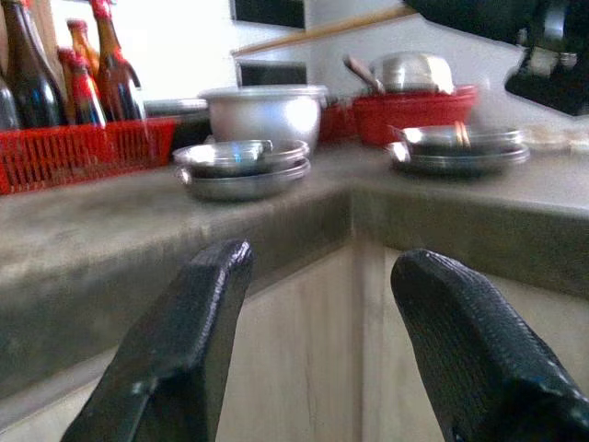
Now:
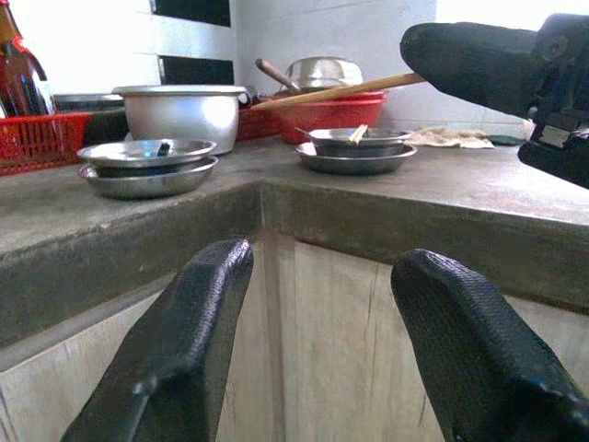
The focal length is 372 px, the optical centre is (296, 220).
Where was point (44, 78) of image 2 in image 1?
[139, 87]
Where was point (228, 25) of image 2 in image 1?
[302, 26]
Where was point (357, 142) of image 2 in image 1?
[456, 140]
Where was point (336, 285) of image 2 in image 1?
hidden
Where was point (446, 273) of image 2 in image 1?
on the gripper
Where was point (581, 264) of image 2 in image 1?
out of view
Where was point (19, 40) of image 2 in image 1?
[119, 52]
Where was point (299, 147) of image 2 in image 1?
[389, 147]
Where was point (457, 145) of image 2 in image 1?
[566, 143]
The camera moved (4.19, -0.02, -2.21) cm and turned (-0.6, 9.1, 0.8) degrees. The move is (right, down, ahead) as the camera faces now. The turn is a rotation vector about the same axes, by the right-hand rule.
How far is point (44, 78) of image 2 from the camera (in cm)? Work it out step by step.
Match in image 1: (139, 87)
Lens distortion: small
Without the rotation = (139, 87) rotated by (0.6, -9.1, -0.8) degrees = (61, 74)
Parallax in x = 61 - 44 = 17 px
Pixels from centre = 61 - 296 = -235 px
Depth = (focal length * move right - pixels from centre * move ahead) / parallax = (372 * 4.19 - (-235) * (-2.21)) / 17 = (1558.68 - 519.35) / 17 = 1039.33 / 17 = 61.1 cm
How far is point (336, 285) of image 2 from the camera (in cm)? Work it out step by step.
Match in image 1: hidden, so can't triangulate
Depth by eye ~ 51.7 cm
